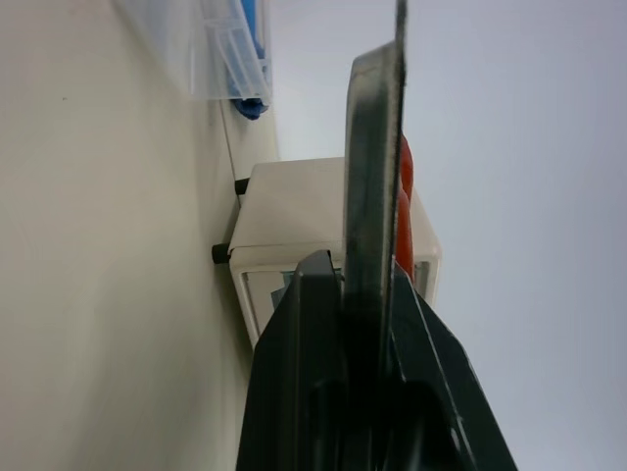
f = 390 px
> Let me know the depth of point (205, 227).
About 0.235 metres.
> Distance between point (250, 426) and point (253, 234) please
About 0.184 metres.
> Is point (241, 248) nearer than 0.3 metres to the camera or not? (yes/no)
Yes.
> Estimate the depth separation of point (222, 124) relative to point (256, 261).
About 0.067 metres.
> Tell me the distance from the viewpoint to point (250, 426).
About 0.058 metres.
